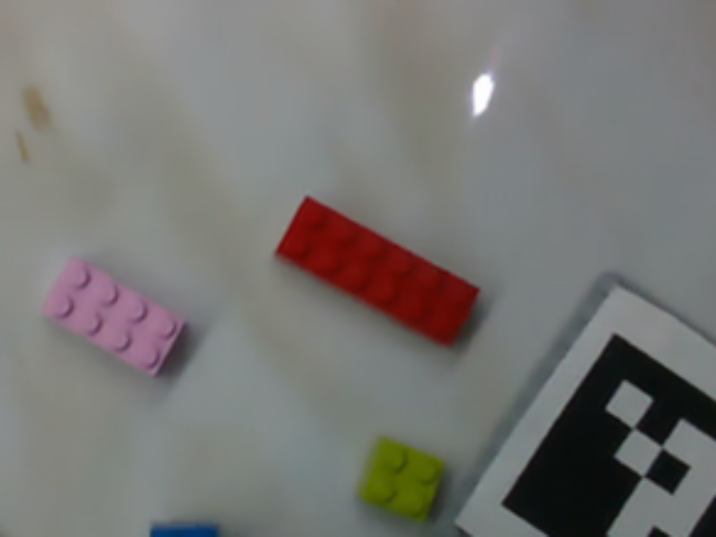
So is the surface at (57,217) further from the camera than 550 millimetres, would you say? no
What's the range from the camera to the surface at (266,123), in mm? roughly 278 millimetres
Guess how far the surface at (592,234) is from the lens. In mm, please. roughly 288 millimetres
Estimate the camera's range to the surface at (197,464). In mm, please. roughly 269 millimetres
